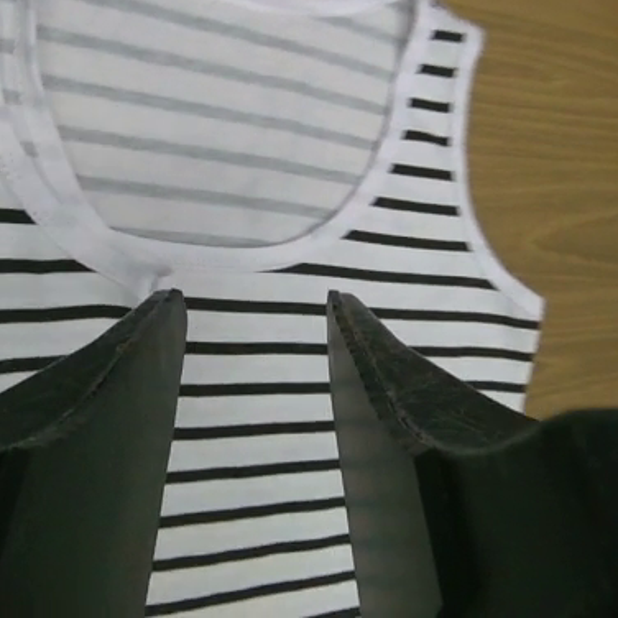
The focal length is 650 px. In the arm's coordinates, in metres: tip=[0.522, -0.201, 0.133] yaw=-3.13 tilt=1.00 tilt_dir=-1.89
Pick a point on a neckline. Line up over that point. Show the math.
Neckline: at (132, 260)
Going straight down, the gripper lands at: (127, 281)
Error right in the picture ≈ 0.002 m
Error up in the picture ≈ 0.009 m
Picture right, in the arm's axes = (cos(yaw), sin(yaw)) = (cos(-3.13), sin(-3.13)) = (-1.000, -0.012)
Picture up, in the arm's axes = (-sin(yaw), cos(yaw)) = (0.012, -1.000)
Move = error right * picture right + error up * picture up = 0.002 * (-1.000, -0.012) + 0.009 * (0.012, -1.000) = (-0.002, -0.009) m
Target = tip + move = (0.522, -0.201) + (-0.002, -0.009) = (0.520, -0.210) m
Distance to move = sqrt((-0.002)^2 + (-0.009)^2) = 0.009 m
Lined up already (within 0.02 m)? 0.009 < 0.02, so yes
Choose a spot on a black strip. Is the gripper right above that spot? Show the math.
Black strip: at (326, 581)
Going straight down, the gripper lands at: (127, 281)
Error right in the picture ≈ 0.096 m
Error up in the picture ≈ -0.145 m
Picture right, in the arm's axes = (cos(yaw), sin(yaw)) = (cos(-3.13), sin(-3.13)) = (-1.000, -0.012)
Picture up, in the arm's axes = (-sin(yaw), cos(yaw)) = (0.012, -1.000)
Move = error right * picture right + error up * picture up = 0.096 * (-1.000, -0.012) + (-0.145) * (0.012, -1.000) = (-0.098, 0.144) m
Target = tip + move = (0.522, -0.201) + (-0.098, 0.144) = (0.424, -0.057) m
Distance to move = sqrt((-0.098)^2 + 0.144^2) = 0.174 m
Lined up (within 0.02 m)? 0.174 >= 0.02, so no
